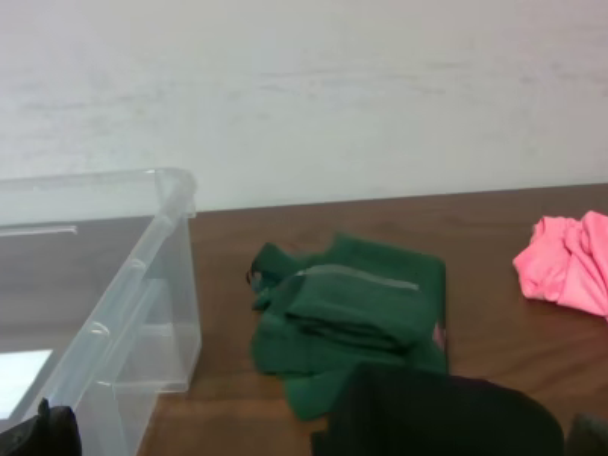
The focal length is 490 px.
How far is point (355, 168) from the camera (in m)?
0.60
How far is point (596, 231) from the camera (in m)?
0.42
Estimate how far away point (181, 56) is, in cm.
51.2
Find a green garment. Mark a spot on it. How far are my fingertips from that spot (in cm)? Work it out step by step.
Where the fingertips would meet: pixel (318, 451), depth ~ 9.5 cm
Green garment: pixel (349, 302), depth ~ 33.1 cm
Ahead = object depth - fingertip depth = 33.1 - 9.5 = 23.6 cm
Right of the fingertips ~ 2.0 cm
Down from the fingertips ~ -1.4 cm
Distance = sqrt(ahead**2 + right**2 + down**2) = sqrt(23.6**2 + 2.0**2 + (-1.4)**2) = 23.7 cm
